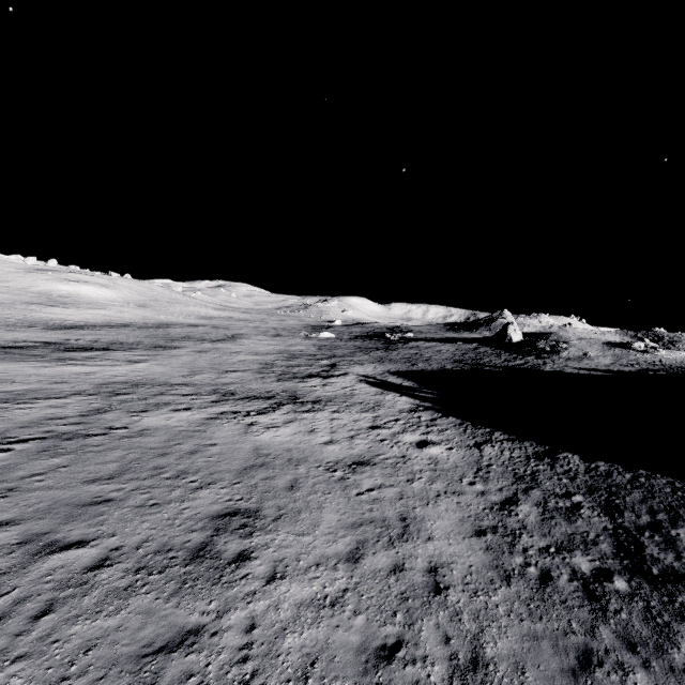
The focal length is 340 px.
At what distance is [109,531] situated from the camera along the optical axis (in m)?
9.30

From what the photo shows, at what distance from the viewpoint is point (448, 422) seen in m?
21.8

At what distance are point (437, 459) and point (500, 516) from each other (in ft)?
14.4

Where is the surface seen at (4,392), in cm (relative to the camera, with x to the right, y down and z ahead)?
(-1858, 274, 1884)

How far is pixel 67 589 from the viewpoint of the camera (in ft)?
24.4

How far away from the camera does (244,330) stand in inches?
2739

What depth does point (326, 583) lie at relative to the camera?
840 centimetres

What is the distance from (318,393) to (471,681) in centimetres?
2059

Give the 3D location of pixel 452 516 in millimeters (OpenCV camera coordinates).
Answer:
(3776, 5987, 11789)

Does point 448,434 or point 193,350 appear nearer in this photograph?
point 448,434

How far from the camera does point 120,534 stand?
9234 millimetres

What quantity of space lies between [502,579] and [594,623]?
1.99 meters

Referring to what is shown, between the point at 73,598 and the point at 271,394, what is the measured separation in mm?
17511

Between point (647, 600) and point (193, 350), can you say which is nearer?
point (647, 600)

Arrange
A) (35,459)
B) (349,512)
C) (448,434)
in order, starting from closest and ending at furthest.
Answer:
(349,512), (35,459), (448,434)

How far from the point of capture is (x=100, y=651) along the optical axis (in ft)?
20.6

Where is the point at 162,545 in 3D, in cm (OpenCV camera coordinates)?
(-475, 534, 902)

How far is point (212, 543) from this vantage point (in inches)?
367

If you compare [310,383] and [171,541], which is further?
[310,383]

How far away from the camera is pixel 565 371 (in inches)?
1425

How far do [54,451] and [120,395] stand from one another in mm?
7769

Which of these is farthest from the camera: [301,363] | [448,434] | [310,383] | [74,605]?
[301,363]

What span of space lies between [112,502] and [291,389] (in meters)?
16.6
